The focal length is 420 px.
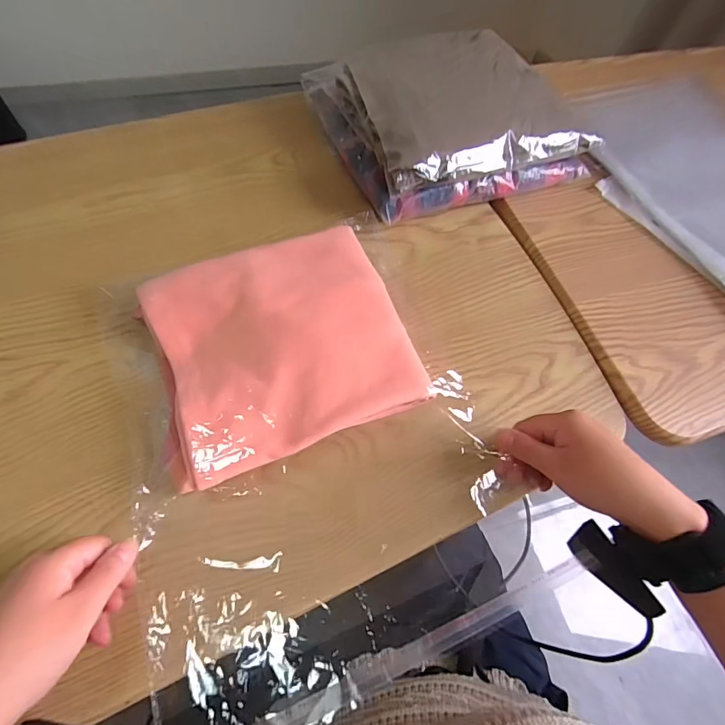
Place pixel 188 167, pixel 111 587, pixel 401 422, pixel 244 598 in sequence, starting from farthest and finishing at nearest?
pixel 188 167, pixel 401 422, pixel 244 598, pixel 111 587

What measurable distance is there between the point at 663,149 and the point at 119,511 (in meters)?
0.759

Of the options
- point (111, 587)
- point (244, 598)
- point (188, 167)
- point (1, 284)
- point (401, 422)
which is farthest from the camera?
point (188, 167)

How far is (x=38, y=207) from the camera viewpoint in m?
0.475

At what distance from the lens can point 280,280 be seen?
0.393 meters

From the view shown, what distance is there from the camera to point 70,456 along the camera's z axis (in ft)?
1.130

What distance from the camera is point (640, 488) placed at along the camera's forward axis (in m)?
0.292

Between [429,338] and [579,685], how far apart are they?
0.982 metres

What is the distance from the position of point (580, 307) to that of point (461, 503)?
254 millimetres

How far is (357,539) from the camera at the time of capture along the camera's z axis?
1.125 feet

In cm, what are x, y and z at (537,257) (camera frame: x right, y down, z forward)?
(20.2, -12.2, 49.0)

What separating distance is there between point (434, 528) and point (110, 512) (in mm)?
259

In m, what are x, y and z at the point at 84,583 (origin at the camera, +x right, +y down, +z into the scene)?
(-0.173, 0.137, 0.263)

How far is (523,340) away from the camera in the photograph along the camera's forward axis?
0.444m

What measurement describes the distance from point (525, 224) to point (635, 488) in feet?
1.100

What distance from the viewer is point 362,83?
48.3cm

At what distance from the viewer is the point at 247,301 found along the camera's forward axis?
387 mm

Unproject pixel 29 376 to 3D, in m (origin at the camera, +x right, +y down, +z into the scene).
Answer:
(-0.294, 0.012, 0.374)

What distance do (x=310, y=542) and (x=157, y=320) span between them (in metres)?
0.231

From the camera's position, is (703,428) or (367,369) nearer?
(367,369)

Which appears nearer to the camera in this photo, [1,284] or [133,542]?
[133,542]

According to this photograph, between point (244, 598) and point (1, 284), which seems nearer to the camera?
point (244, 598)

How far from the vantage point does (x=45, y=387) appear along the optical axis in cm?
37.0
